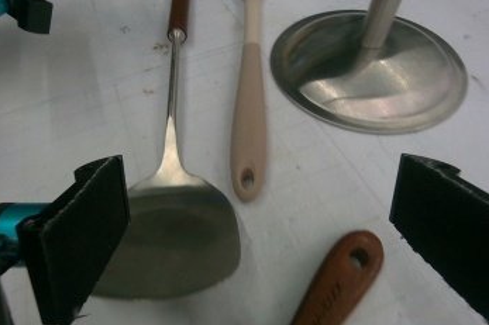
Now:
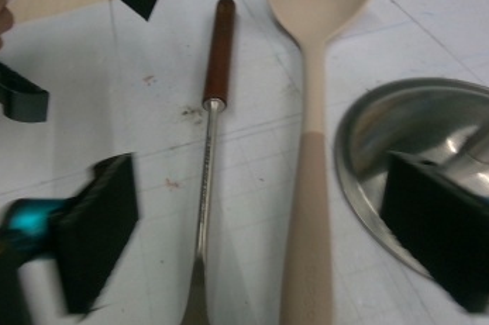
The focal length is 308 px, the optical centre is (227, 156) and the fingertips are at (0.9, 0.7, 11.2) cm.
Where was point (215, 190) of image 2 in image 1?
[181, 91]
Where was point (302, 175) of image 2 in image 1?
[243, 69]
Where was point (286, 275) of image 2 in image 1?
[234, 127]
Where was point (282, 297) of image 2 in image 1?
[231, 141]
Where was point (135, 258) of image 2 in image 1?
[123, 137]
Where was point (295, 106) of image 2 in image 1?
[240, 36]
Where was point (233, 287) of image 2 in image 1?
[197, 146]
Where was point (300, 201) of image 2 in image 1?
[242, 84]
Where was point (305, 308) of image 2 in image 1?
[246, 140]
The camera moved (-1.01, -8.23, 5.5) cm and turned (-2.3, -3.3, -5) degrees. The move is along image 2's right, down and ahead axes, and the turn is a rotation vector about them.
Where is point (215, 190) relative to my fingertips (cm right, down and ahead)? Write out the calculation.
In image 1: (181, 91)
Lens distortion: small
Corrected for the turn = (181, 91) rotated by (2.3, 3.3, 5) degrees = (205, 75)
Shift in y = 75 - 190 = -115 px
Pixels from centre = 75 - 156 = -81 px
Depth = (focal length * move down - pixels from centre * move ahead) / shift = (308 * (-8.23) - (-81) * 5.5) / (-115) = (-2534.84 - (-445.5)) / (-115) = -2089.34 / (-115) = 18.2 cm
Right of the camera = (x - centre x) * depth / focal length = (215 - 227) * 18.2 / 308 = -0.7 cm
Down from the camera = (y - centre y) * depth / focal length = (190 - 156) * 18.2 / 308 = 2.0 cm
From the fingertips = (right, down, depth) - fingertips = (-0.7, 2.0, 18.2) - (0.9, 0.7, 11.2) = (-1.6, 1.3, 7.0) cm
Between the fingers? no
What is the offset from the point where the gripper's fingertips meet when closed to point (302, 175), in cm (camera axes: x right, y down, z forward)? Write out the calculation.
In image 1: (243, 69)
Lens distortion: small
Corrected for the turn = (243, 69) rotated by (2.3, 3.3, 5) degrees = (269, 58)
Shift in y = 58 - 175 = -117 px
Pixels from centre = 58 - 156 = -98 px
Depth = (focal length * move down - pixels from centre * move ahead) / shift = (308 * (-8.23) - (-98) * 5.5) / (-117) = (-2534.84 - (-539)) / (-117) = -1995.84 / (-117) = 17.1 cm
Right of the camera = (x - centre x) * depth / focal length = (302 - 227) * 17.1 / 308 = 4.2 cm
Down from the camera = (y - centre y) * depth / focal length = (175 - 156) * 17.1 / 308 = 1.1 cm
From the fingertips = (right, down, depth) - fingertips = (4.2, 1.1, 17.1) - (0.9, 0.7, 11.2) = (3.3, 0.4, 5.9) cm
Between the fingers? no
